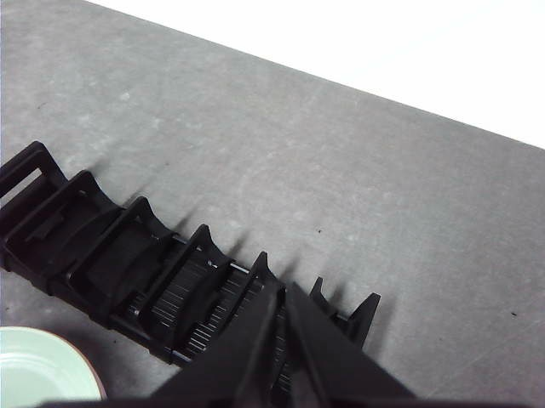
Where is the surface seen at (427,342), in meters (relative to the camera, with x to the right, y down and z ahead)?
(0.150, 0.142, 0.389)

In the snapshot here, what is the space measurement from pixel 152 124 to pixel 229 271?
27.9 centimetres

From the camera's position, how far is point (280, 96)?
62.2 centimetres

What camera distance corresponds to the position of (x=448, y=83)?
572 mm

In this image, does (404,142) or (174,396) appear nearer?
(174,396)

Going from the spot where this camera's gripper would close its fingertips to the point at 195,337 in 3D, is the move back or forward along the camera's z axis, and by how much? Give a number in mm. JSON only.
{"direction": "forward", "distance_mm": 250}

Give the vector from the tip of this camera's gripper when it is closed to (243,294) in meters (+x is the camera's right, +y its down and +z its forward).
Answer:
(-0.033, 0.052, 0.217)

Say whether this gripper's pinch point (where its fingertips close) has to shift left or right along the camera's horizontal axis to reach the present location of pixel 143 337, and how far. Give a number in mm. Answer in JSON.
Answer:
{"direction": "left", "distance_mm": 125}

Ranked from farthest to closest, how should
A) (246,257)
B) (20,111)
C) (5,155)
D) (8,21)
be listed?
(8,21), (20,111), (5,155), (246,257)

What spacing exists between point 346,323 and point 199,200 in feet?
0.764

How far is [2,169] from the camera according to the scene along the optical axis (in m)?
0.387

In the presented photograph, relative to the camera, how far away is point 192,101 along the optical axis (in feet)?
1.980

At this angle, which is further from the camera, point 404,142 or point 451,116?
point 451,116

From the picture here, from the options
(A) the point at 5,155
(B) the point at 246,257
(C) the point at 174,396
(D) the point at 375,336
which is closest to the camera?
(C) the point at 174,396

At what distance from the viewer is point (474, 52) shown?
525mm

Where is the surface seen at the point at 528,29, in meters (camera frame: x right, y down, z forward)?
(0.309, -0.216, 0.476)

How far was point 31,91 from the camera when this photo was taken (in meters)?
0.597

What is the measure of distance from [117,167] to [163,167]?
0.058 m

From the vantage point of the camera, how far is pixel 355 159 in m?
0.543

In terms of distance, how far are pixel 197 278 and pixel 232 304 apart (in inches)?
3.00

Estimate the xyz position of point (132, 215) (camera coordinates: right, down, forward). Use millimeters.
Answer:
(-145, 13, 379)

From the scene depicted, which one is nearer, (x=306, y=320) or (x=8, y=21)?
(x=306, y=320)

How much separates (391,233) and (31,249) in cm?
40.4

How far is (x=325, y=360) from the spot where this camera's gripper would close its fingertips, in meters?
0.048

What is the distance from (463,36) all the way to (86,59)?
1.942ft

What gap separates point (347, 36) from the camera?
597 millimetres

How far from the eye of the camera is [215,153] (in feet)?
1.760
